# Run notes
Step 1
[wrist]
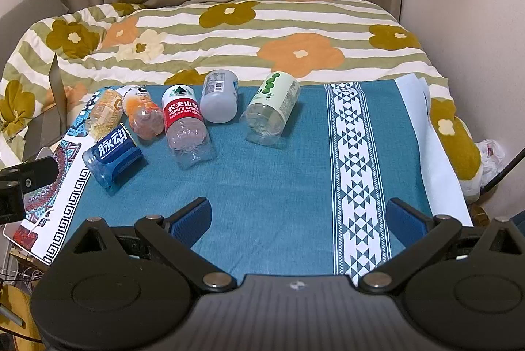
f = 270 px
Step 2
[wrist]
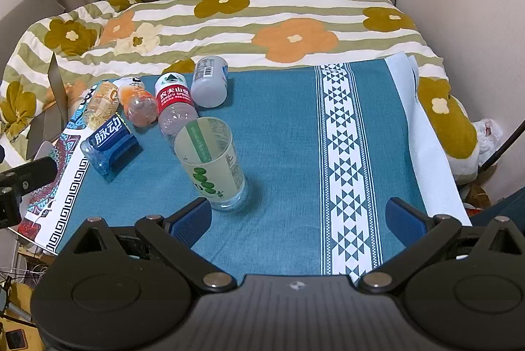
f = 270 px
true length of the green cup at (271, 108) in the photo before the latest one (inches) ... 4.6
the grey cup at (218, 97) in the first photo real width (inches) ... 2.3
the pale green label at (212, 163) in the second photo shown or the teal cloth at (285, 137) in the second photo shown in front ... pale green label
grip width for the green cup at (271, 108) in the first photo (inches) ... 2.4
